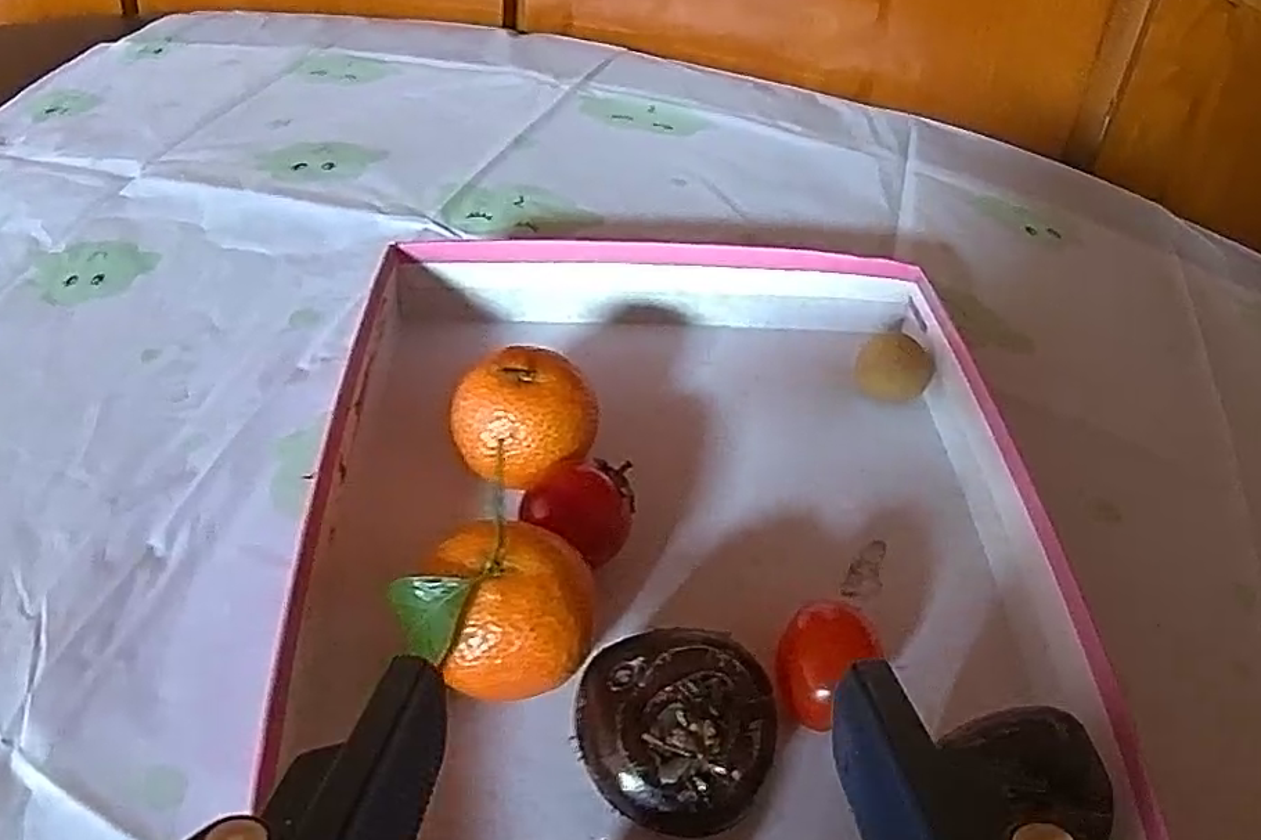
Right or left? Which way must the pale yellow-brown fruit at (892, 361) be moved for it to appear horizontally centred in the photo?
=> left
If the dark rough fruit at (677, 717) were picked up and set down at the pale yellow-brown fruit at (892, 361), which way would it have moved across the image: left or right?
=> right
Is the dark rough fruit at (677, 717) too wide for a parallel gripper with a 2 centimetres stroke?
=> yes
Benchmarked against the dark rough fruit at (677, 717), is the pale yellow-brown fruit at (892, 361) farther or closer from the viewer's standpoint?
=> farther
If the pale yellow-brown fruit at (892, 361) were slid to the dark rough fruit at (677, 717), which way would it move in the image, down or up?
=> down
